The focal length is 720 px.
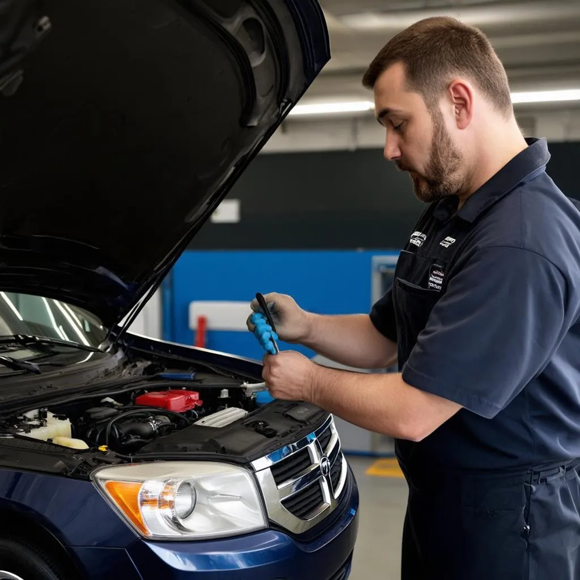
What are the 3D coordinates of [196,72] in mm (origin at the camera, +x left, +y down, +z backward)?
(282, -655, -2168)

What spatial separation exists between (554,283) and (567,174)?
7.02 meters

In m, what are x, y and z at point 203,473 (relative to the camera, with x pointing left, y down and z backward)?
(0.22, 0.46, -1.80)

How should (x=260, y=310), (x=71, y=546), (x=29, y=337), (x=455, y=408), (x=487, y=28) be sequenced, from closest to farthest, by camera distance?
(x=455, y=408)
(x=71, y=546)
(x=260, y=310)
(x=29, y=337)
(x=487, y=28)

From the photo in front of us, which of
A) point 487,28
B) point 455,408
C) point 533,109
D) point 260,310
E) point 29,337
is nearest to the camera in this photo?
point 455,408

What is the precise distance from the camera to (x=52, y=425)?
2115 mm

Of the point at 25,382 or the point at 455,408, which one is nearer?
the point at 455,408

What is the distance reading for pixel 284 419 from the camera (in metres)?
2.20

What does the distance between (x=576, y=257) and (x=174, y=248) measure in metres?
1.63

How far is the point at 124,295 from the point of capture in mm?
2840

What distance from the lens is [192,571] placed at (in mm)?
1685

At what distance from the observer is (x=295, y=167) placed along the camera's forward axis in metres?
8.93

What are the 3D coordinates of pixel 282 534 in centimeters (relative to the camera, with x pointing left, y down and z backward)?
(2, 63, -184)

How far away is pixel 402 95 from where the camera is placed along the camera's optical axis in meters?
1.49

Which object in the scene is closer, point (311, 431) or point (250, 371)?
point (311, 431)

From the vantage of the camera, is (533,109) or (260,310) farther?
(533,109)

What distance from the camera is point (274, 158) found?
9086 mm

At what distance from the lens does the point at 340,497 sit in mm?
2201

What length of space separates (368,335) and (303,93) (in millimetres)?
838

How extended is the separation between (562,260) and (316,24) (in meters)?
1.09

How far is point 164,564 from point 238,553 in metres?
0.18

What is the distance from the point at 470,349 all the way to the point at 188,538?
859 mm

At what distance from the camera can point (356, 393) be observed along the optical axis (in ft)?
4.82
